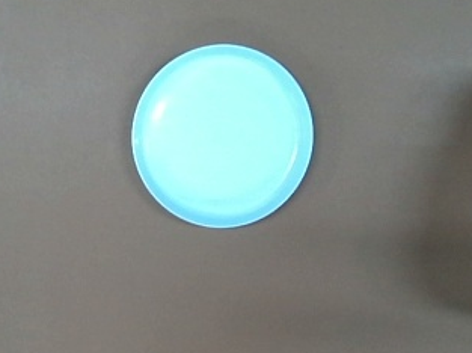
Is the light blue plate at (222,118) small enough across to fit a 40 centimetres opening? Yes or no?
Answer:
Yes.
